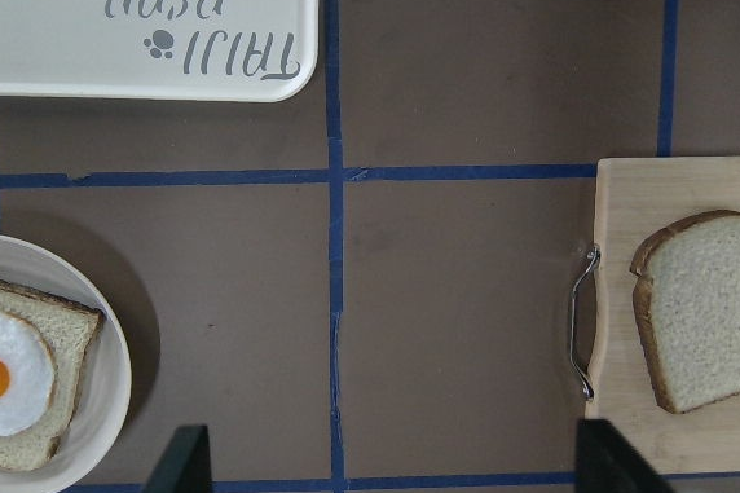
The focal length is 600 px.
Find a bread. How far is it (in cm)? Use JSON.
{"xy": [694, 296], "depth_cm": 42.4}
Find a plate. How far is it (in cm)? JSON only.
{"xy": [14, 260], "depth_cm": 41.9}
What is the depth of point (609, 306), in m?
0.43
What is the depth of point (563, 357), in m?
0.45
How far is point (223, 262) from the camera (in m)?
0.43
